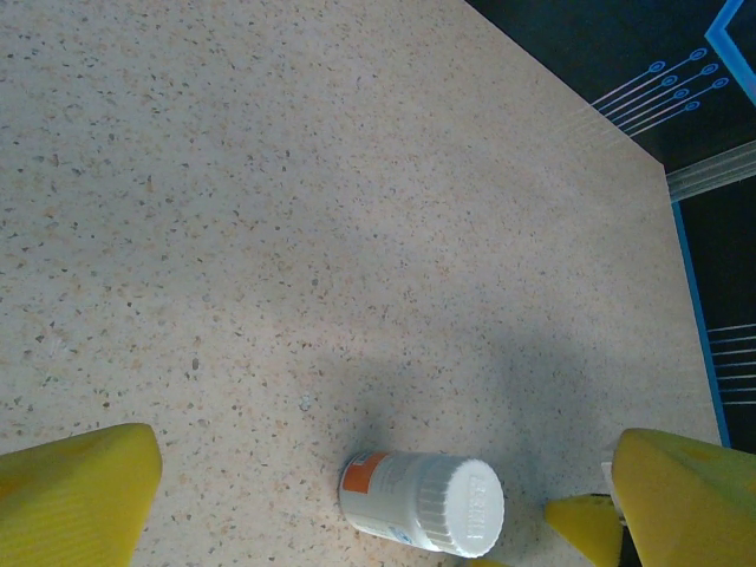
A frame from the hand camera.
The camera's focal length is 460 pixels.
the white pill bottle length (cm): 8.7
camera-to-white pill bottle distance (cm): 20.3
the white pill bottle est. width (cm): 4.2
